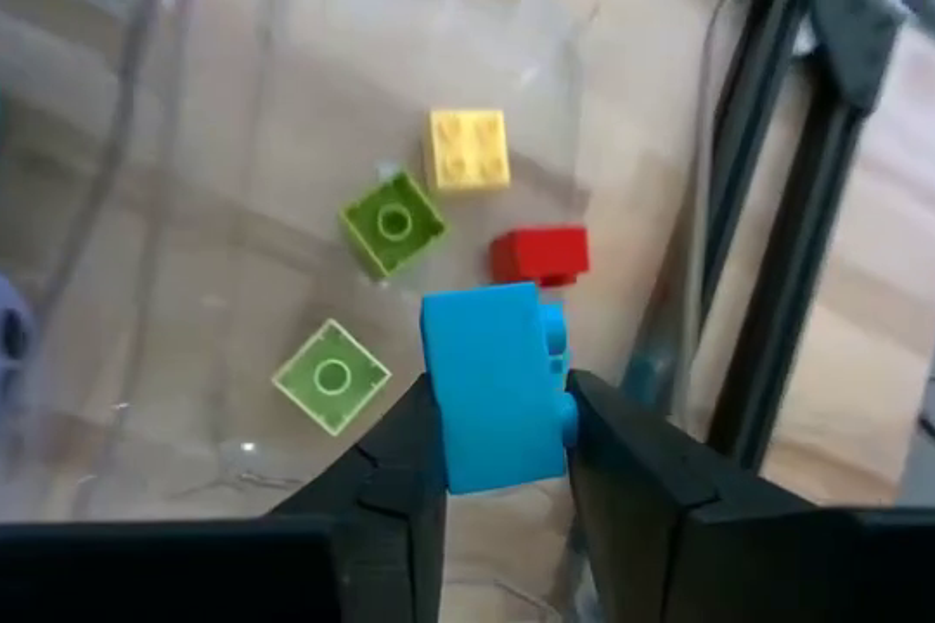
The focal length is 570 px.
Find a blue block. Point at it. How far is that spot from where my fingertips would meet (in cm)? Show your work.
Where the fingertips would meet: at (517, 407), depth ≈ 10.9 cm
Blue block: at (492, 390), depth ≈ 9.1 cm
Ahead = object depth - fingertip depth = 9.1 - 10.9 = -1.8 cm
Right of the fingertips ≈ -0.6 cm
Down from the fingertips ≈ -0.6 cm
Straight-line distance = √(ahead² + right² + down²) = √((-1.8)² + (-0.6)² + (-0.6)²) = 2.0 cm
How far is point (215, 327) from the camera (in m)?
0.23
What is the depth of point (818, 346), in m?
0.31
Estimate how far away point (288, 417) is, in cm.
23.5
